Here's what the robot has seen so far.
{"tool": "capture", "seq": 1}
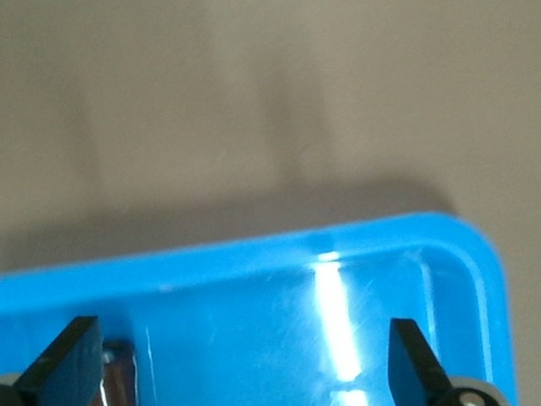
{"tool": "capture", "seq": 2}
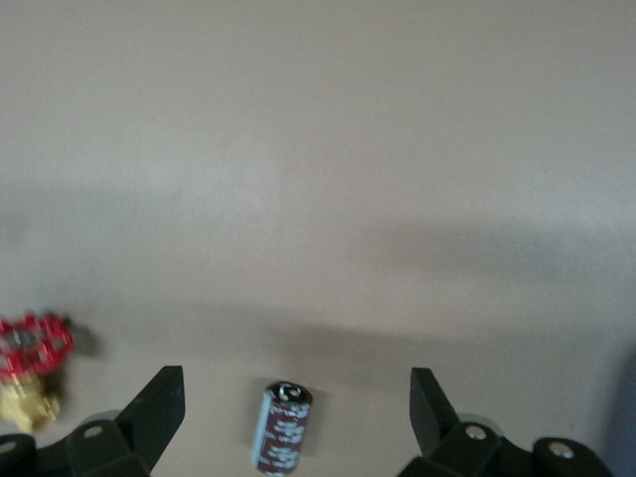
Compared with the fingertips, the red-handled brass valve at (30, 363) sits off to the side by 16.5 centimetres to the left.
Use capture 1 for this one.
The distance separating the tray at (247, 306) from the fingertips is 7.2 centimetres.
